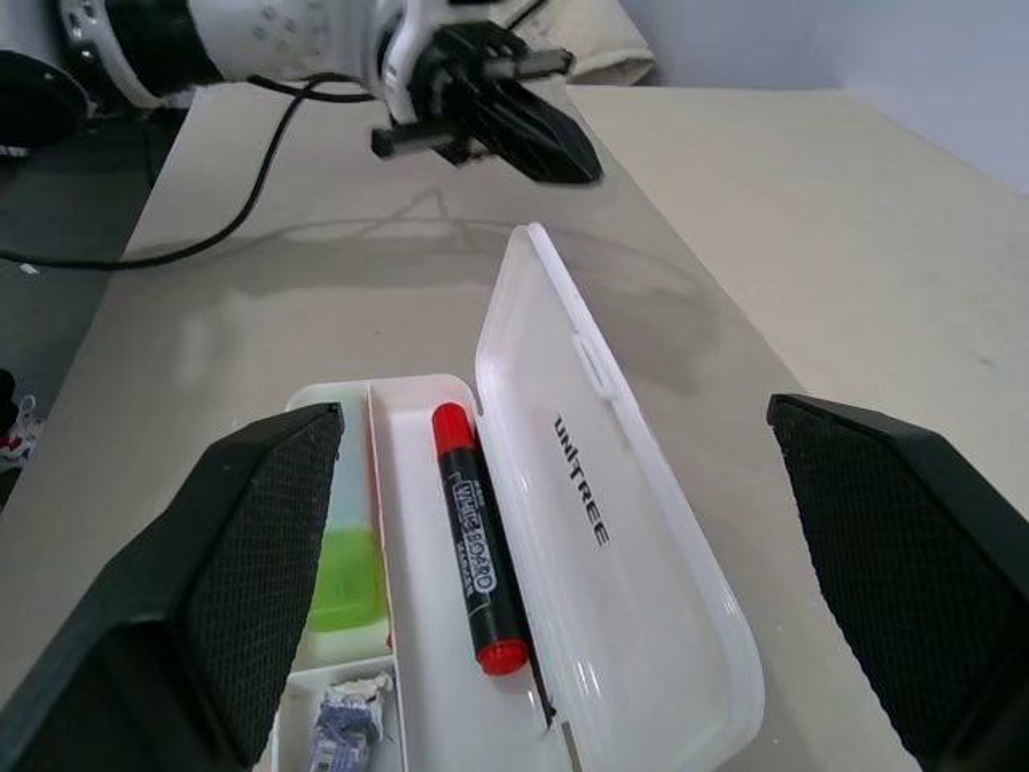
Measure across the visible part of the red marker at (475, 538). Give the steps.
Real size ≈ 1.7 cm
Edge pixels: (455, 543), (498, 534)
Size in the image = √((498 − 455)² + (543 − 534)²) = 44 px
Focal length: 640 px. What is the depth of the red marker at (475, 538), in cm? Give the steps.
Depth = focal length × real size ÷ size in the image = 640 × 1.7 ÷ 44 = 24.7 cm
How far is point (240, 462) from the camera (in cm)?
7.2
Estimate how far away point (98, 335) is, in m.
0.343
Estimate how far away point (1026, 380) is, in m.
0.371
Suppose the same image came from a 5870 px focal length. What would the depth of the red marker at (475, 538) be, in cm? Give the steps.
Depth = focal length × real size ÷ size in the image = 5870 × 1.7 ÷ 44 = 226.8 cm
